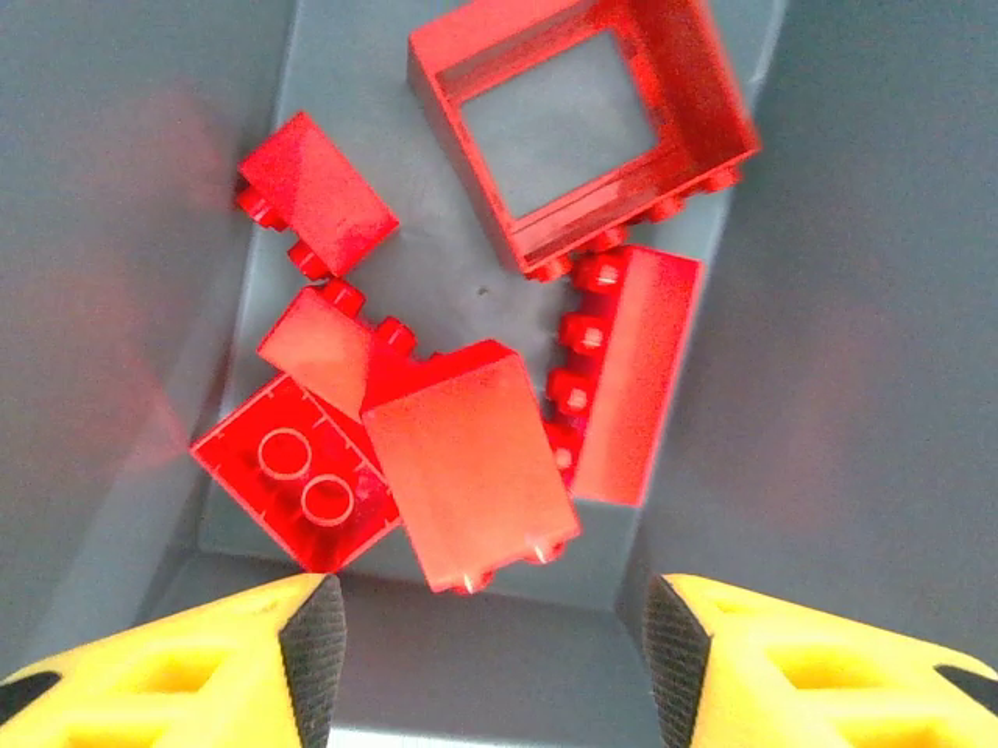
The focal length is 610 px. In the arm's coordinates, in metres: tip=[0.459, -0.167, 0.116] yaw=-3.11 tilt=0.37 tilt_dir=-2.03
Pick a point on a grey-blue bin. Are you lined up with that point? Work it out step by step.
Grey-blue bin: pixel (141, 314)
Spot straight below the gripper: (471, 544)
Offset right in the image ≈ -0.056 m
Offset up in the image ≈ 0.045 m
Image right, in the arm's axes = (cos(yaw), sin(yaw)) = (cos(-3.11), sin(-3.11)) = (-1.000, -0.032)
Image up, in the arm's axes = (-sin(yaw), cos(yaw)) = (0.032, -1.000)
Move = offset right · image right + offset up · image up = -0.056 · (-1.000, -0.032) + 0.045 · (0.032, -1.000) = (0.057, -0.043) m
Goal = tip + move = (0.459, -0.167) + (0.057, -0.043) = (0.516, -0.210) m
Length of the move = √(0.057² + (-0.043)²) = 0.071 m
Lined up (within 0.02 m)? 0.071 ≥ 0.02, so no
